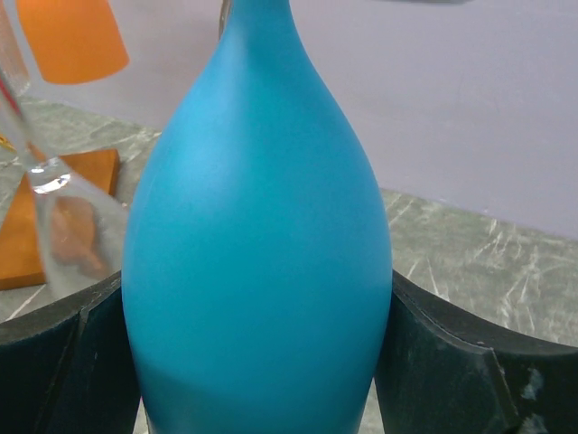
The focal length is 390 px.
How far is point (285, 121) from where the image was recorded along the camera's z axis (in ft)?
0.255

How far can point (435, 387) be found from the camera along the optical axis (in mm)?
79

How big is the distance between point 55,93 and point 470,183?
0.688 m

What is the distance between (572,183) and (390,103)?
0.211 metres

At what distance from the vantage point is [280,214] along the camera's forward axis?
0.077 meters

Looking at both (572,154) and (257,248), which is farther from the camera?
(572,154)

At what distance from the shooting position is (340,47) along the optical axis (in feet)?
1.407

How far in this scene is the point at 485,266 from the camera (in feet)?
1.422

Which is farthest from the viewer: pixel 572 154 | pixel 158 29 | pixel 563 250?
pixel 158 29

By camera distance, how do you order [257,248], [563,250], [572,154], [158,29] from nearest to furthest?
[257,248], [572,154], [563,250], [158,29]

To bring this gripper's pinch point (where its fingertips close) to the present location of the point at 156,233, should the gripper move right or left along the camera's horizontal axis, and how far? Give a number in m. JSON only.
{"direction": "left", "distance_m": 0.017}

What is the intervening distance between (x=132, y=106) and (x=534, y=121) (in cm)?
55.4

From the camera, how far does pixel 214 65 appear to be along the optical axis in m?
0.080

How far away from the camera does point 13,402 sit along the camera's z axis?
6.3cm

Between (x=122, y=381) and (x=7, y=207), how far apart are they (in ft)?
1.673

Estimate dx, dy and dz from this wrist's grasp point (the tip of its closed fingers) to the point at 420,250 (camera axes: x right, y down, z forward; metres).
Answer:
(0.159, 0.020, 0.300)

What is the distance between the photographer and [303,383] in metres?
0.086

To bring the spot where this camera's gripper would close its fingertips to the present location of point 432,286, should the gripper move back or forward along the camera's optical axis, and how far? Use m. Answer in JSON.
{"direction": "forward", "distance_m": 0.266}

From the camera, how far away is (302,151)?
0.079 metres

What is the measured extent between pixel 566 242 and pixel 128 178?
0.556m

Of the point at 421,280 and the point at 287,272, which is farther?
the point at 421,280

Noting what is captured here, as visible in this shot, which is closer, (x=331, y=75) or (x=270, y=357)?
(x=270, y=357)

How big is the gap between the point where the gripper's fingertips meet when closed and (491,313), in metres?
0.331

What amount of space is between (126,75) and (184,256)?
0.599 metres

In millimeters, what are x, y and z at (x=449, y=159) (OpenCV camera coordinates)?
(188, -68, 466)

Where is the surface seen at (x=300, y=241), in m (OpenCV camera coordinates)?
(0.002, 0.005, 0.078)

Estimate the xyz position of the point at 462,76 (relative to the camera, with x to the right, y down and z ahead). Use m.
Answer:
(0.175, -0.142, 0.398)
